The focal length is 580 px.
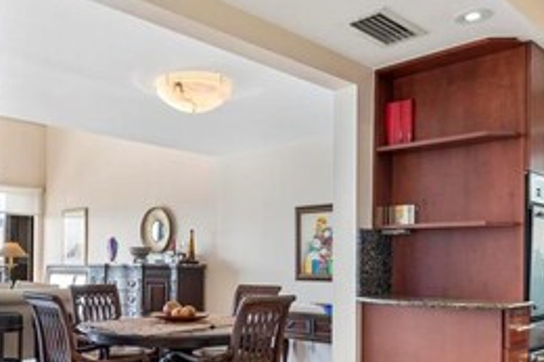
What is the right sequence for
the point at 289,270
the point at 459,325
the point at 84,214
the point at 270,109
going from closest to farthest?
1. the point at 459,325
2. the point at 270,109
3. the point at 289,270
4. the point at 84,214

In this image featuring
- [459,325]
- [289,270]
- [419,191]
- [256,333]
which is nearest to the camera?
[459,325]

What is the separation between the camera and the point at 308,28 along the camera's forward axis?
256 cm

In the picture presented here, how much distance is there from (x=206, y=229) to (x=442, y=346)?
4.85 meters

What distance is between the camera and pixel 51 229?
363 inches

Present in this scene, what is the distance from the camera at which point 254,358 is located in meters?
3.59

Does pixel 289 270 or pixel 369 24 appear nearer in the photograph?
pixel 369 24

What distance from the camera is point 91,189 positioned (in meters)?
8.60

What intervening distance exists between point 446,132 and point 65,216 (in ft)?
24.1

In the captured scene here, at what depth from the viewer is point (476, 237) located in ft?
9.14

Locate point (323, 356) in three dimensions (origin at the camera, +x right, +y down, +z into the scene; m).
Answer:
(0.50, 1.78, 5.71)

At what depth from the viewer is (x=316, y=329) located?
5442mm

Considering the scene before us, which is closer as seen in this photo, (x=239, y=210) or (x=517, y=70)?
(x=517, y=70)

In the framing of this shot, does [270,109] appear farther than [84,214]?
No

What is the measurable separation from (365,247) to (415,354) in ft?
1.80

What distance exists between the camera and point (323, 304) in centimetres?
584

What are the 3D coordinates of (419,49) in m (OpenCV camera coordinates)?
(0.64, -0.57, 2.80)

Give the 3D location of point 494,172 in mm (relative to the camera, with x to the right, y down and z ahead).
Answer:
(978, -16, 2747)

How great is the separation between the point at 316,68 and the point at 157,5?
0.87 meters

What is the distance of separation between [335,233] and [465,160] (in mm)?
676

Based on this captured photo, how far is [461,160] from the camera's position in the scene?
286 cm

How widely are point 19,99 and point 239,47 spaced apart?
2.54 m

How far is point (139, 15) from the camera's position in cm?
214
